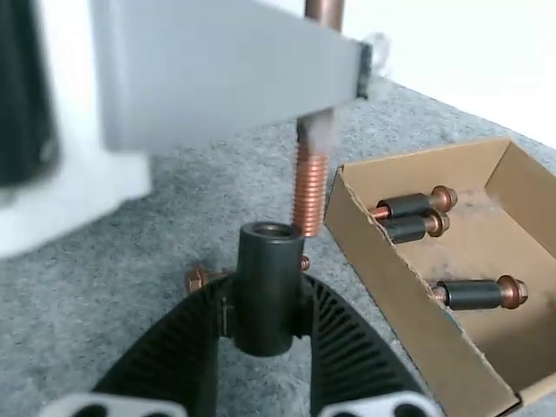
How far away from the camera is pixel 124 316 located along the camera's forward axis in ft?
0.69

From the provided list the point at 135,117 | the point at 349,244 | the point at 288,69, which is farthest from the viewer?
the point at 349,244

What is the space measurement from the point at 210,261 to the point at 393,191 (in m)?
0.15

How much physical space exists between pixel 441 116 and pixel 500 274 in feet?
0.72

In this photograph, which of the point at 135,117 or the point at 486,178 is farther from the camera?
the point at 486,178

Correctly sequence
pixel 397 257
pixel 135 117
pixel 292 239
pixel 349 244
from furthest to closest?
pixel 349 244 > pixel 397 257 > pixel 292 239 > pixel 135 117

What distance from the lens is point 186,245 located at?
0.25 m

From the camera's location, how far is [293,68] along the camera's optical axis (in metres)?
0.08

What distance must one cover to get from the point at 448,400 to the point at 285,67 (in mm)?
188

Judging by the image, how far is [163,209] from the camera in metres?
0.27

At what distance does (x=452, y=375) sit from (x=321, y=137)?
0.15 meters

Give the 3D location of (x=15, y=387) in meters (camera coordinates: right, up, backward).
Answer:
(-0.124, -0.081, -0.176)

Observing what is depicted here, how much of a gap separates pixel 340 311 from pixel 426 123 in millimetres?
360

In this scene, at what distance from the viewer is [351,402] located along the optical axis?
2.95 inches

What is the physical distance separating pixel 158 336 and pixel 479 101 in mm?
452

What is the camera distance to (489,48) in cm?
40.9

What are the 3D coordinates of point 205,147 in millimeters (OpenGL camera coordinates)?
(-69, 51, -325)

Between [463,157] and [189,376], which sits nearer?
[189,376]

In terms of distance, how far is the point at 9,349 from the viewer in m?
0.19

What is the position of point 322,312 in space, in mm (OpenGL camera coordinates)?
(9, -28, -106)

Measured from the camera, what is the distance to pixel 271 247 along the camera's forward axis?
10.6 cm

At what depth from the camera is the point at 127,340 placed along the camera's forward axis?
200 millimetres

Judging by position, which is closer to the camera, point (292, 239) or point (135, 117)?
point (135, 117)
